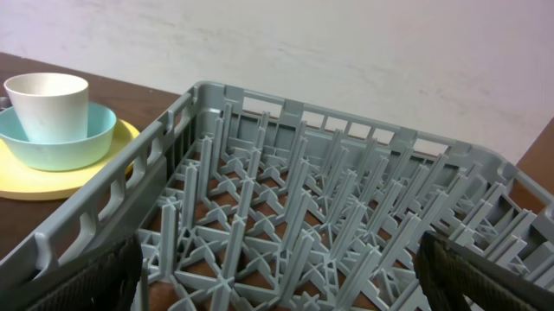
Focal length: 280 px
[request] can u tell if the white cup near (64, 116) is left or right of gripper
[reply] I'd say left.
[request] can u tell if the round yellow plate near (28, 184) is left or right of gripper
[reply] I'd say left.
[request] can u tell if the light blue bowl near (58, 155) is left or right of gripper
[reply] I'd say left.
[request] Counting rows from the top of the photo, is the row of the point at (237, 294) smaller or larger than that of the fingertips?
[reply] The row number is larger for the point at (237, 294).
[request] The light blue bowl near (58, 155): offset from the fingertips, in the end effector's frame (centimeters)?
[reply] Move the gripper 23.7 cm left, 5.7 cm down and 20.2 cm forward.
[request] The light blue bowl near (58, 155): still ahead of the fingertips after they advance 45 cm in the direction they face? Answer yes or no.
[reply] no
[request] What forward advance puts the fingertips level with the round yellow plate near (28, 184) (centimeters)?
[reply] 18.4 cm or so.
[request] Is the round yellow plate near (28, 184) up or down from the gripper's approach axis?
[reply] It's down.
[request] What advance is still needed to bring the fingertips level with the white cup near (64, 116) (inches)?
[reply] Around 9.1 in forward.
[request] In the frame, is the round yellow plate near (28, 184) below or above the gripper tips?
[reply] In the frame, the round yellow plate near (28, 184) is above the gripper tips.
